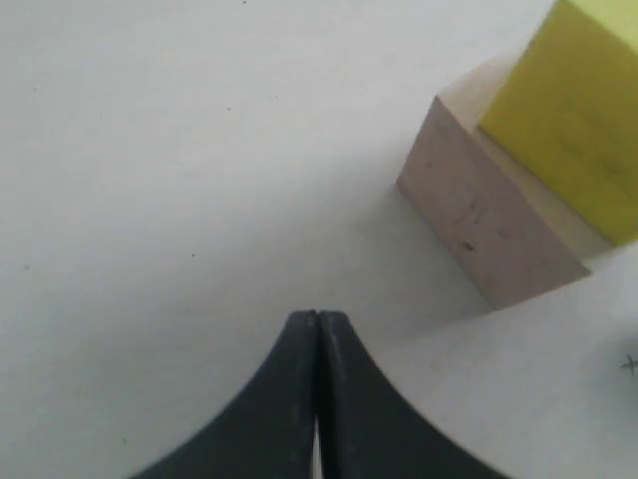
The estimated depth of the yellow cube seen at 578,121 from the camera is 13.7 cm.
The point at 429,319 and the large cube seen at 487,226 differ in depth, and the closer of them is the large cube seen at 487,226.
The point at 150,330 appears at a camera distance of 21.8 cm.
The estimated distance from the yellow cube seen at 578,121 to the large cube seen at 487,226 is 6.5 cm.
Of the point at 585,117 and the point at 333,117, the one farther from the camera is the point at 333,117.
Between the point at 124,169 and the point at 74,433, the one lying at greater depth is the point at 124,169.
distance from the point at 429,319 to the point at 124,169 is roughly 16.4 cm
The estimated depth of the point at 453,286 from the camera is 23.1 cm.
